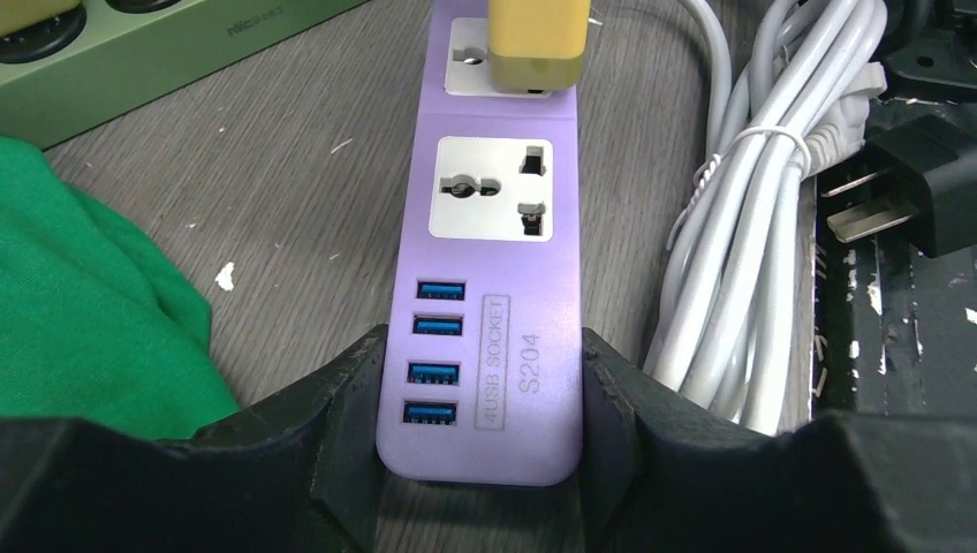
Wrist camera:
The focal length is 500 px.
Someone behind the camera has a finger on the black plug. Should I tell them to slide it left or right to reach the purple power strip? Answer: left
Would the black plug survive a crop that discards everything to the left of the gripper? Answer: yes
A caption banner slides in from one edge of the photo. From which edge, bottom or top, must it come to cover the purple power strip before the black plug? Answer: bottom
